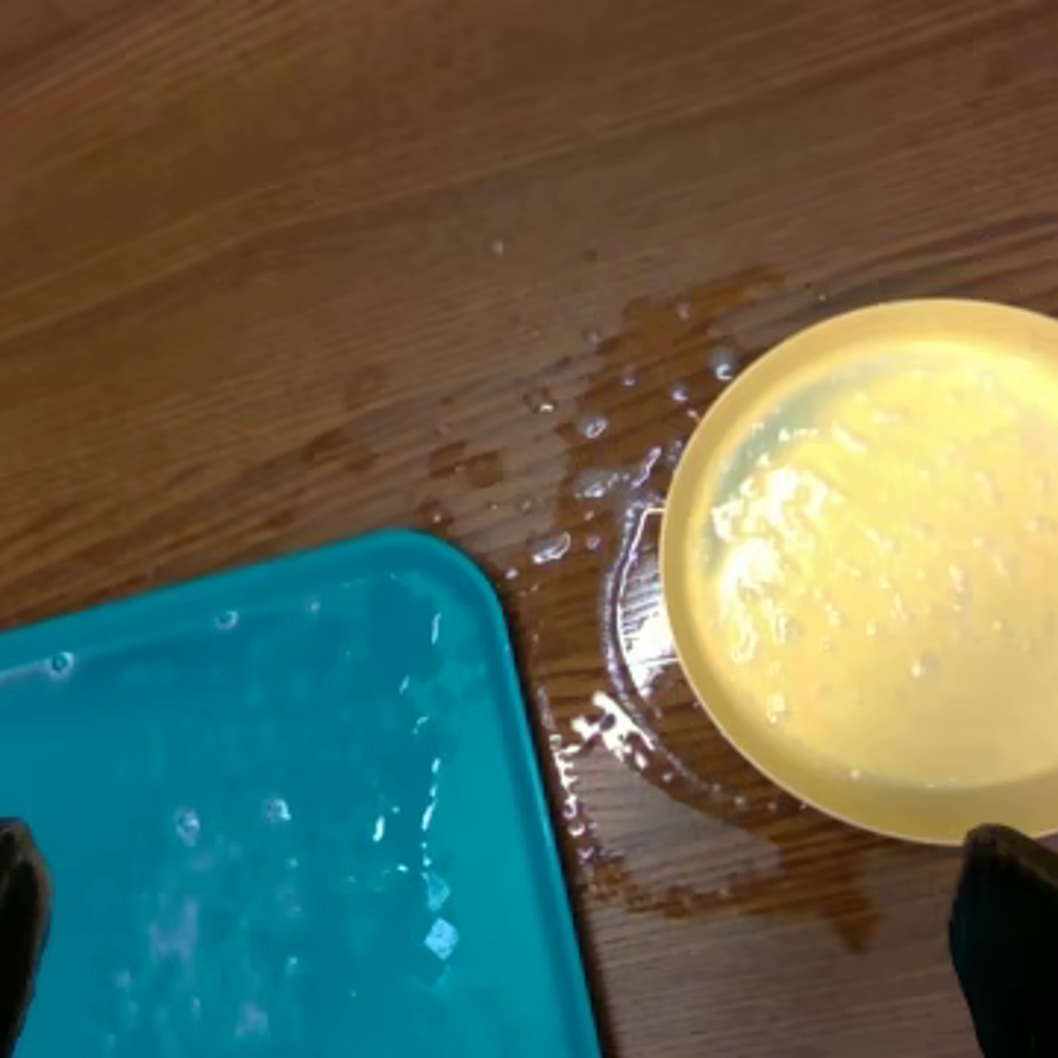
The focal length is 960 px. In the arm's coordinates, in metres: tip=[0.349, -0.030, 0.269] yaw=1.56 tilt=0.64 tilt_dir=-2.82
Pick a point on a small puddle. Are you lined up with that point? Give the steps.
Small puddle: at (598, 442)
Spot straight below the gripper: (665, 739)
Offset right in the image ≈ -0.025 m
Offset up in the image ≈ 0.117 m
Image right, in the arm's axes = (cos(yaw), sin(yaw)) = (cos(1.56), sin(1.56)) = (0.011, 1.000)
Image up, in the arm's axes = (-sin(yaw), cos(yaw)) = (-1.000, 0.011)
Move = offset right × image right + offset up × image up = -0.025 × (0.011, 1.000) + 0.117 × (-1.000, 0.011) = (-0.117, -0.024) m
New position = tip + move = (0.349, -0.030) + (-0.117, -0.024) = (0.232, -0.054) m
Length of the move = √((-0.117)² + (-0.024)²) = 0.119 m
Lined up (within 0.02 m)? 0.119 ≥ 0.02, so no
